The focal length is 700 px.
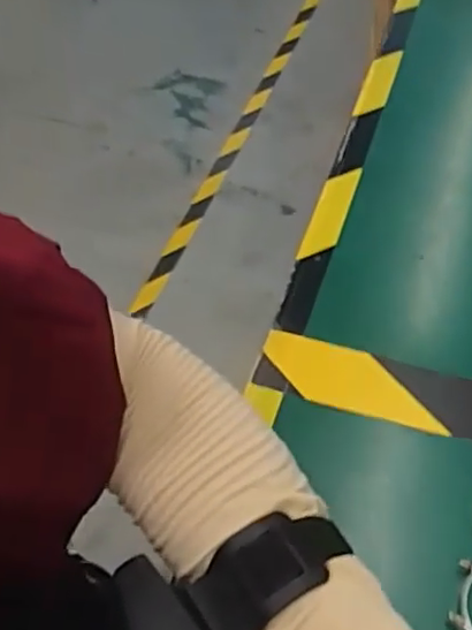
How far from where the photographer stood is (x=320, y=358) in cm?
39.2

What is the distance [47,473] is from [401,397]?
0.630ft

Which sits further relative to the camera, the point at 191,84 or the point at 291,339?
the point at 191,84

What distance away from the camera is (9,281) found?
0.803 ft

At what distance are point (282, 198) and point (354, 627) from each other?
1.354m

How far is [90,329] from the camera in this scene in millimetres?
263

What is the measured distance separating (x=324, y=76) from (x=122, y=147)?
0.497 metres

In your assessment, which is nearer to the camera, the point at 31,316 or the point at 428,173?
the point at 31,316

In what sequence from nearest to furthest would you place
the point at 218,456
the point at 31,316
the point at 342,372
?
the point at 31,316
the point at 218,456
the point at 342,372

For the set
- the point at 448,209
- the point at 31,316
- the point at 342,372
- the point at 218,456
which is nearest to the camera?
the point at 31,316

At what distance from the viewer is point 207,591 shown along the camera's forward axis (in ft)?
0.904

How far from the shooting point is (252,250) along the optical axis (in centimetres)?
149.0

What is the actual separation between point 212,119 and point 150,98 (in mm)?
156

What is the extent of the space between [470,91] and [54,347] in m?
0.741

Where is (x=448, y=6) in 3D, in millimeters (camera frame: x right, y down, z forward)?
(249, -360, 818)

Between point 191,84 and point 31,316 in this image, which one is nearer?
point 31,316

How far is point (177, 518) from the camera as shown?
28.9 cm

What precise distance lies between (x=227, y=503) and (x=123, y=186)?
142.5cm

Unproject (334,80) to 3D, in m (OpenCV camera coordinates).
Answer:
(0.226, -0.535, 1.607)

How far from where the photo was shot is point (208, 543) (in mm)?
279

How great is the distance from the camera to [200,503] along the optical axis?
0.285 metres

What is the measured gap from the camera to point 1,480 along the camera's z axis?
0.261 m

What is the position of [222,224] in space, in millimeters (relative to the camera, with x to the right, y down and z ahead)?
(-28, -203, 1580)
